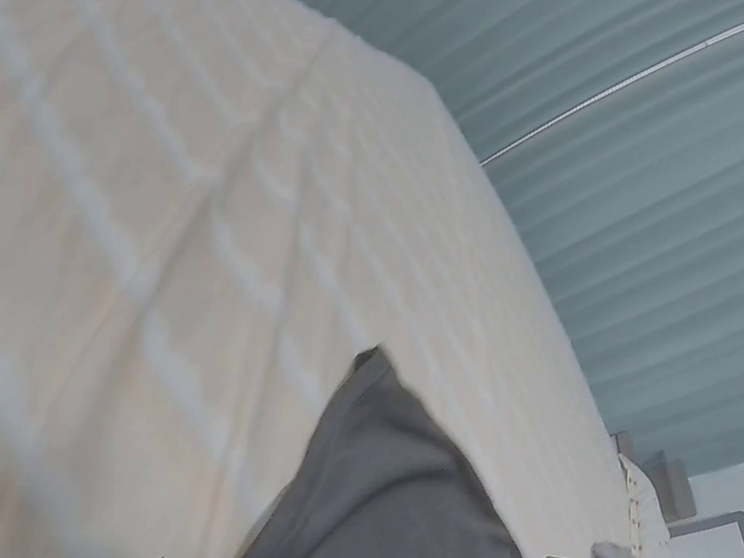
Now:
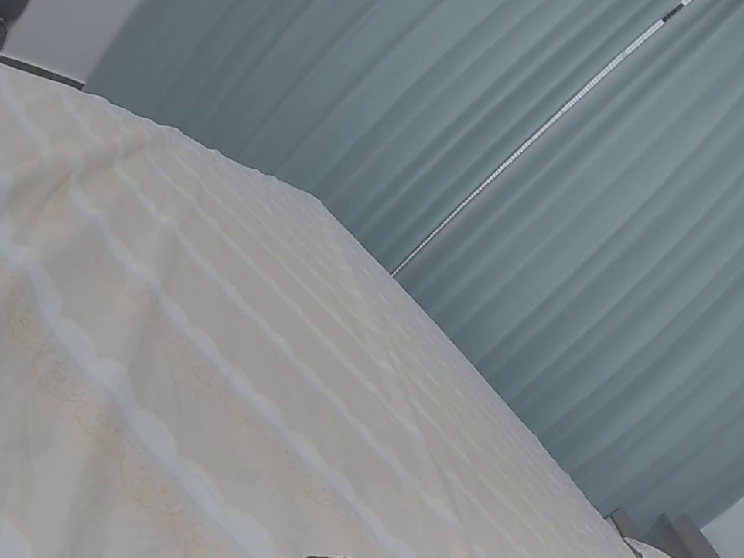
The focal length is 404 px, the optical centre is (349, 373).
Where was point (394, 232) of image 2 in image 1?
[494, 125]
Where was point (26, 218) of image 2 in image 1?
[289, 109]
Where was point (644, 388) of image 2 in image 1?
[679, 333]
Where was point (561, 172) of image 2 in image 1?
[662, 113]
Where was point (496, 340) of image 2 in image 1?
[556, 248]
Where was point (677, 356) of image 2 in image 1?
[717, 315]
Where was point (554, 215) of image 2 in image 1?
[645, 151]
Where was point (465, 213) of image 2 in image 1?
[564, 125]
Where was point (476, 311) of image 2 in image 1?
[547, 217]
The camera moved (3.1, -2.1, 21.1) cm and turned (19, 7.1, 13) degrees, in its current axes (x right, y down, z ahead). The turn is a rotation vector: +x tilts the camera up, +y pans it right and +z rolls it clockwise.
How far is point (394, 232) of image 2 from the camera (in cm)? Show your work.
Match in image 1: (494, 125)
Lens distortion: too large to triangulate
Depth ≈ 129.2 cm
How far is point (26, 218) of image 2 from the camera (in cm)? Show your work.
Match in image 1: (289, 109)
Lens distortion: too large to triangulate
Depth ≈ 17.3 cm
